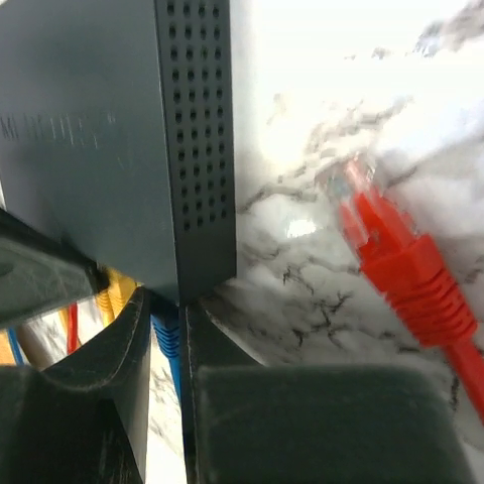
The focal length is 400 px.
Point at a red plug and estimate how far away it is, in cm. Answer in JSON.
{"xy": [382, 242], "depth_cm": 7.9}
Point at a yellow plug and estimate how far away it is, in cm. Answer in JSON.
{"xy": [115, 289], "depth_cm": 16.7}
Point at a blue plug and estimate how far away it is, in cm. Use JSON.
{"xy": [166, 338], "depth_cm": 14.5}
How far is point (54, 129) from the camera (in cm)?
15.0
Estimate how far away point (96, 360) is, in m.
0.081
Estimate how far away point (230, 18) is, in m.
0.105
